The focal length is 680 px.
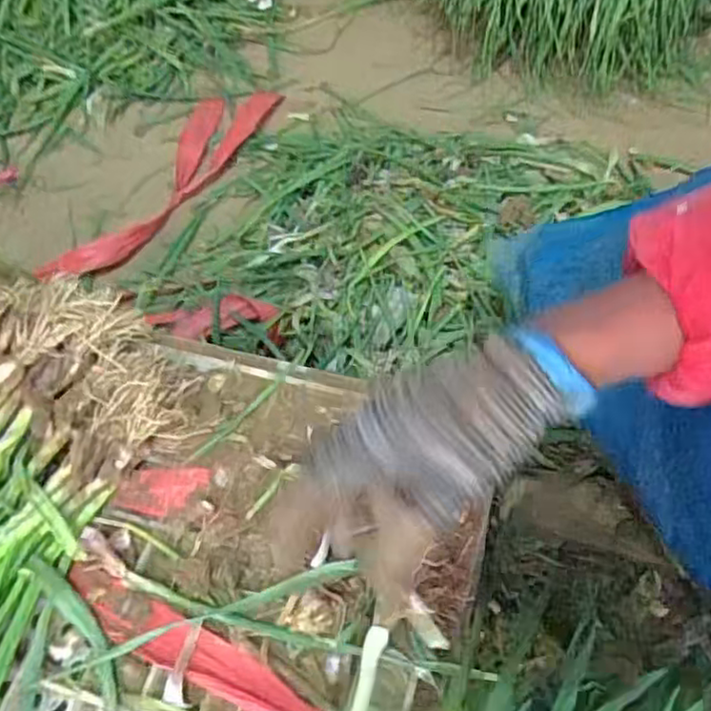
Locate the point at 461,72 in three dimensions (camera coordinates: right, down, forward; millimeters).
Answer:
(193, -507, 1221)

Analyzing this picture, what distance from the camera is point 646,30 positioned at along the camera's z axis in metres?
1.10

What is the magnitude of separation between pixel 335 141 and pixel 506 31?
34.0 centimetres

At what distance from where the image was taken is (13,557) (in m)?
0.45

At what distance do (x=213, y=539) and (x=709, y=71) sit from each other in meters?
1.15

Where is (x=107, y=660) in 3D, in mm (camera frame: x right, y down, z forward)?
(-155, 192, 433)

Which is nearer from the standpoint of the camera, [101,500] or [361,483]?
[361,483]

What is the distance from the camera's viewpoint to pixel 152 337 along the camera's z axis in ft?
1.79

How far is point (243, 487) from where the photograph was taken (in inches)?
19.34

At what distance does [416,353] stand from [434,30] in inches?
29.85

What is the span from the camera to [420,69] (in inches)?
48.73

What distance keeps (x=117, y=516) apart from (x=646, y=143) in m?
1.02

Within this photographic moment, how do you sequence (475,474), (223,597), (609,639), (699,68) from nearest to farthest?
(475,474)
(223,597)
(609,639)
(699,68)

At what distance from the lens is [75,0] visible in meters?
1.24

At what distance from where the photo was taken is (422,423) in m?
0.29

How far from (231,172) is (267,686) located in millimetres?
861

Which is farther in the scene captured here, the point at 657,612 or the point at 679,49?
the point at 679,49

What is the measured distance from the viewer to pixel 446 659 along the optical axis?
418 millimetres

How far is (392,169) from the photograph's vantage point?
985mm

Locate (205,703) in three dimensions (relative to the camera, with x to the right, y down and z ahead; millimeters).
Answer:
(-92, 216, 421)

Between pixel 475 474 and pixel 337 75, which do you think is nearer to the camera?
pixel 475 474

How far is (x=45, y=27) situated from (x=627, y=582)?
4.238ft

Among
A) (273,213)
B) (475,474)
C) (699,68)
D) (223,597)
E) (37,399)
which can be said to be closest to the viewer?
(475,474)
